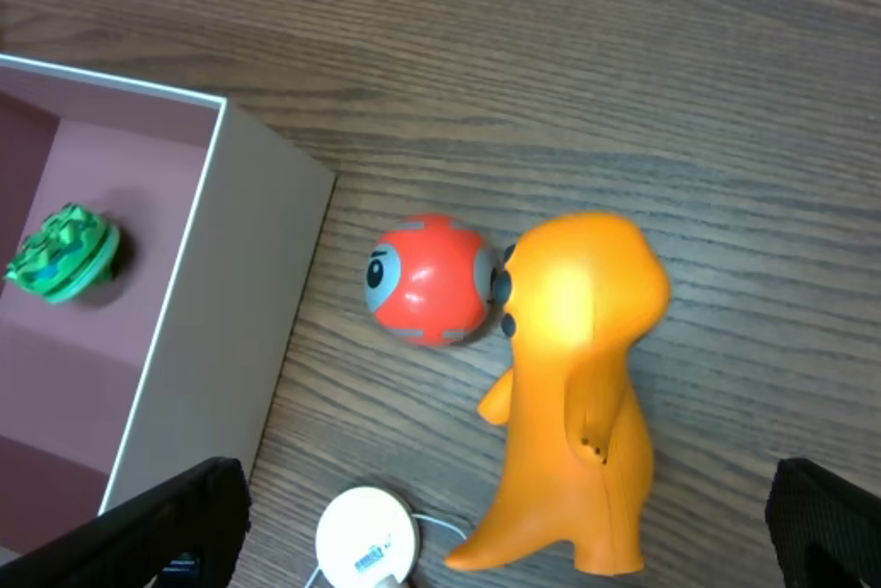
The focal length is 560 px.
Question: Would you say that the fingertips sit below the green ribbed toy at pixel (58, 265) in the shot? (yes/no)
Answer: Yes.

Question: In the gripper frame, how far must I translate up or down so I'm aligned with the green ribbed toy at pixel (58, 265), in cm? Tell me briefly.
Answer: Move 3.2 cm down.

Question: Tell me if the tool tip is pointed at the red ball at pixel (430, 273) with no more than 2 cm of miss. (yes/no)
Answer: no

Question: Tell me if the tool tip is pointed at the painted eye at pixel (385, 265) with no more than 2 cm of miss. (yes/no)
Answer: no

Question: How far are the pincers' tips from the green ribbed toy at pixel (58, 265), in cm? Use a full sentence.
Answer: Measured from the fingertips, the green ribbed toy at pixel (58, 265) is 28.9 cm away.

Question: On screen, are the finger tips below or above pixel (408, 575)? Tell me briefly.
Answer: The finger tips appear above pixel (408, 575) in the image.

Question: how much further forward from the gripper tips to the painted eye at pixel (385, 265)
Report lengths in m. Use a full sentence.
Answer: The painted eye at pixel (385, 265) lies ahead of the gripper tips, along the gripper axis, by 0.139 m.

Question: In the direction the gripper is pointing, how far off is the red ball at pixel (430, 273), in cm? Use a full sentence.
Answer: The along-axis distance from the fingertips to the red ball at pixel (430, 273) works out to 13.6 cm.

